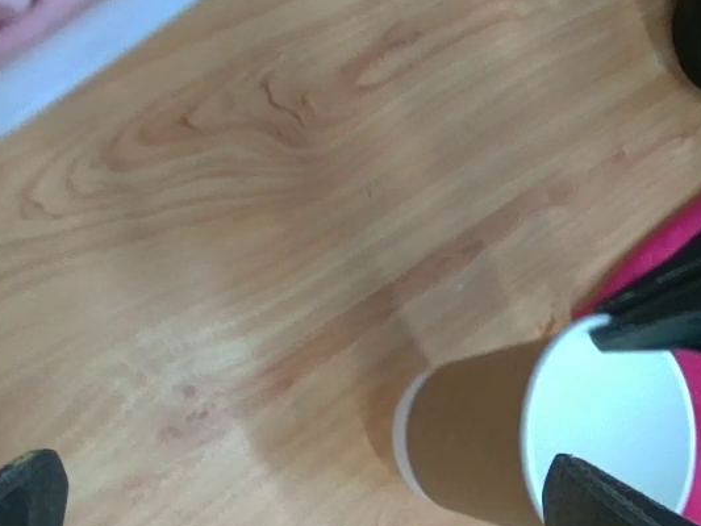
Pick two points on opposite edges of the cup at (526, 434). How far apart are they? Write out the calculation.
Physical size: about 12.1 cm
Endpoints: (396, 458), (691, 404)
Size in pixels = sqrt((691 - 396)^2 + (458 - 404)^2) = 300 px
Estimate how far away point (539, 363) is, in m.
0.29
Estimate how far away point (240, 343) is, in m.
0.36
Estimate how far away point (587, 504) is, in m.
0.13
